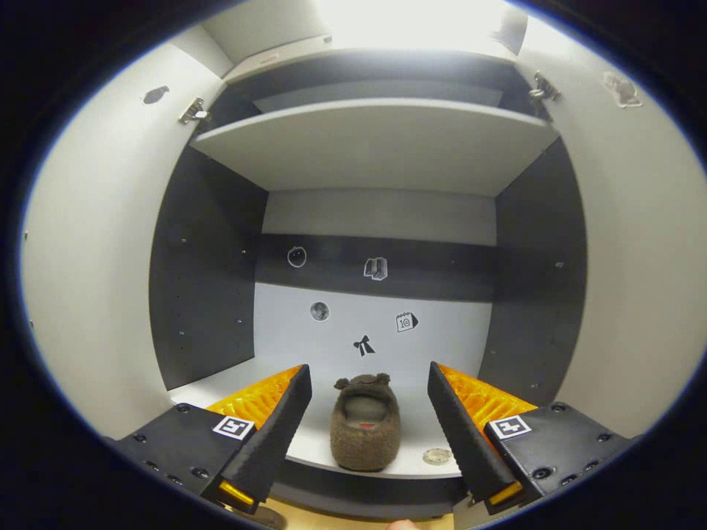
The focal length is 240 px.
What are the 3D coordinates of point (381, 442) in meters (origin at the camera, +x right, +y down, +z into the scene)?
(0.023, 0.194, 0.165)

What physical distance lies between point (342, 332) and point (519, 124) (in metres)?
0.481

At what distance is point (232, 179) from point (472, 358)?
0.601 metres

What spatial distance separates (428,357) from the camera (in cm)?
40.7

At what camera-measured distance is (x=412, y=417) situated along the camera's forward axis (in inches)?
11.63

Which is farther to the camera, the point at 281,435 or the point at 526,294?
the point at 526,294

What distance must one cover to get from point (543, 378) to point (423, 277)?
0.293 m

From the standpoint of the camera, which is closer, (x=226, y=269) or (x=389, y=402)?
(x=389, y=402)

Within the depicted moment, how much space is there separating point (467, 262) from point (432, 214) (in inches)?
4.87

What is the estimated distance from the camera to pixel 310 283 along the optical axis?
1.538 feet

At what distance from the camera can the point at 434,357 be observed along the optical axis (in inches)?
15.93

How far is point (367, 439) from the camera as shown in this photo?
0.534 ft

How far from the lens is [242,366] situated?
0.426m

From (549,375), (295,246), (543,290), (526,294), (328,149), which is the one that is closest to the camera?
(549,375)

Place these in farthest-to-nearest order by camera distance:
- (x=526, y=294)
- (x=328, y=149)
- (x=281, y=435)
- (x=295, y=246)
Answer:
(x=295, y=246) > (x=328, y=149) > (x=526, y=294) > (x=281, y=435)

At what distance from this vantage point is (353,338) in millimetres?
442

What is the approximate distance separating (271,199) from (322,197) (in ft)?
0.415

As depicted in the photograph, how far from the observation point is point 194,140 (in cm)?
24.6

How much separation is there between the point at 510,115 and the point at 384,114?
14.6cm

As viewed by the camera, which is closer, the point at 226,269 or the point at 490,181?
the point at 490,181

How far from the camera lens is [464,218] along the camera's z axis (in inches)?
16.31

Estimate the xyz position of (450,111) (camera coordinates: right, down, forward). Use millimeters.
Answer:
(101, -192, 190)

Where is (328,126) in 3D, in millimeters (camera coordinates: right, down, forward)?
(-35, -198, 251)
